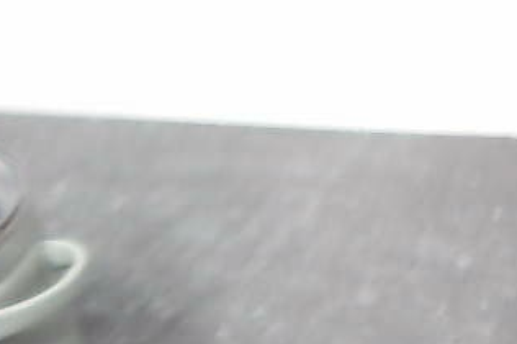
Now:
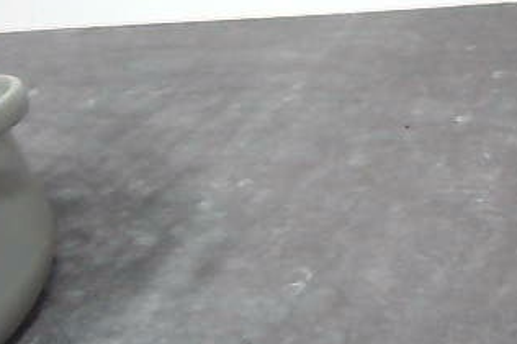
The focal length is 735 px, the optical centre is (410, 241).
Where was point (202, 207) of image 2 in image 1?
[219, 336]
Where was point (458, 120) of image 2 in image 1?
[460, 262]
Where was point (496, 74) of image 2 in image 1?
[496, 215]
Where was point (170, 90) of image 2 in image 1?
[192, 200]
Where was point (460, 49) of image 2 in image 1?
[464, 183]
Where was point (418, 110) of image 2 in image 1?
[422, 248]
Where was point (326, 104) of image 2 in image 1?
[338, 231]
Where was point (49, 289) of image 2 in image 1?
out of view
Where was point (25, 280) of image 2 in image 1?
out of view
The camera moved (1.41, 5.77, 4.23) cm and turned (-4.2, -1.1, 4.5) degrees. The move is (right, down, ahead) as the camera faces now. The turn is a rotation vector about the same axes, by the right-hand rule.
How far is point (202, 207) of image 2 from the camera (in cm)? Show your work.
Match in image 1: (219, 336)
Lens distortion: small
Without the rotation = (219, 336) rotated by (4.2, 1.1, -4.5) degrees = (241, 295)
Shift in y = 295 − 207 = 88 px
Pixels from centre = 295 − 241 = 54 px
Depth = (focal length × move down − pixels from centre × move ahead) ÷ shift = (735 × 5.77 − 54 × 4.23) ÷ 88 = (4240.95 − 228.42) ÷ 88 = 4012.53 ÷ 88 = 45.6 cm
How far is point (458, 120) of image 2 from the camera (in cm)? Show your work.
Match in image 1: (460, 262)
Lens distortion: small
Without the rotation = (460, 262) rotated by (4.2, 1.1, -4.5) degrees = (474, 204)
Shift in y = 204 − 120 = 84 px
Pixels from centre = 204 − 241 = -37 px
Depth = (focal length × move down − pixels from centre × move ahead) ÷ shift = (735 × 5.77 − (-37) × 4.23) ÷ 84 = (4240.95 − (-156.51)) ÷ 84 = 4397.46 ÷ 84 = 52.4 cm
